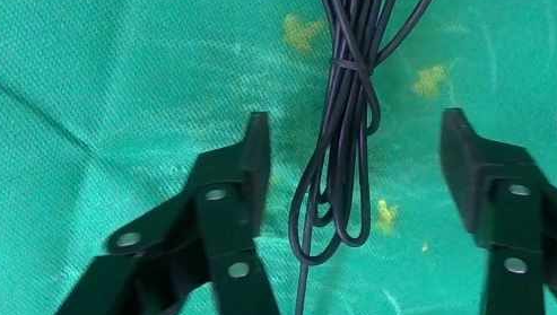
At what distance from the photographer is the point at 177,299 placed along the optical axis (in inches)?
4.45

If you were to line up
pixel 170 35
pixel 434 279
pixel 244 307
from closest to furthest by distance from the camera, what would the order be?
pixel 244 307 < pixel 170 35 < pixel 434 279

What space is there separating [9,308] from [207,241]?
11.5 cm

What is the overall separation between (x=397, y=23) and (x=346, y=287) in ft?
0.365

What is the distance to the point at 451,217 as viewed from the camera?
212 mm

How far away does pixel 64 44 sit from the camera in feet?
0.506

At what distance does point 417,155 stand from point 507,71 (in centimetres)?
5.1

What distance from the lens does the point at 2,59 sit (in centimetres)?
15.2

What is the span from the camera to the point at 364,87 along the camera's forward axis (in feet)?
0.531

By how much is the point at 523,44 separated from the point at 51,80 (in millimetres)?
175

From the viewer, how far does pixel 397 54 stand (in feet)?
0.589

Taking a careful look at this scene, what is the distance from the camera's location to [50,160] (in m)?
0.166

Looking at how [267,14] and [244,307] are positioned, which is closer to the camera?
[244,307]

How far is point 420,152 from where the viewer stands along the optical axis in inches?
7.75

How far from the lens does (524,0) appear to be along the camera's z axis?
0.184 metres

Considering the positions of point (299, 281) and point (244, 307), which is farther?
point (299, 281)

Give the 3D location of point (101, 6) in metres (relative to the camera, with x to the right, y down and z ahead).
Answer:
(-0.054, -0.046, 0.152)

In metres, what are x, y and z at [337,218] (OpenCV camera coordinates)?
(0.021, 0.022, 0.177)

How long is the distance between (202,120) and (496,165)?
3.81 inches

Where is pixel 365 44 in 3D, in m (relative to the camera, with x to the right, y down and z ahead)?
(0.029, -0.037, 0.158)

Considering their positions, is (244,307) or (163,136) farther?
(163,136)

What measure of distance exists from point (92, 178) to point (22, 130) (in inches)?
1.02

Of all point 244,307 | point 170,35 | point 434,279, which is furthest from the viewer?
point 434,279
